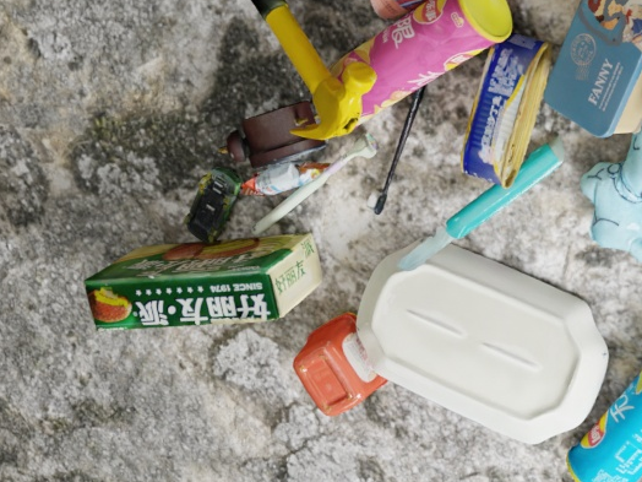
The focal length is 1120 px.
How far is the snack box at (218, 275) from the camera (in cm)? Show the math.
Endpoints: (86, 292), (321, 273)
Real span ≈ 26.1 cm
Span in pixels = √((321 - 86)² + (292 - 273)²) = 236 px
Distance = focal length · real span / span in pixels = 1120 · 26.1 / 236 = 123.9 cm
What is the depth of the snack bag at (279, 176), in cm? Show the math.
Endpoints: (241, 187), (326, 169)
Real span ≈ 9.3 cm
Span in pixels = √((326 - 241)² + (187 - 169)²) = 87 px
Distance = focal length · real span / span in pixels = 1120 · 9.3 / 87 = 119.7 cm
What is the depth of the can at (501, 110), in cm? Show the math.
Endpoints: (526, 35), (485, 179)
Real span ≈ 14.5 cm
Span in pixels = √((526 - 485)² + (179 - 35)²) = 150 px
Distance = focal length · real span / span in pixels = 1120 · 14.5 / 150 = 108.3 cm
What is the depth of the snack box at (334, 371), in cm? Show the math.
Endpoints: (316, 328), (360, 402)
Real span ≈ 9.4 cm
Span in pixels = √((360 - 316)² + (402 - 328)²) = 86 px
Distance = focal length · real span / span in pixels = 1120 · 9.4 / 86 = 122.4 cm
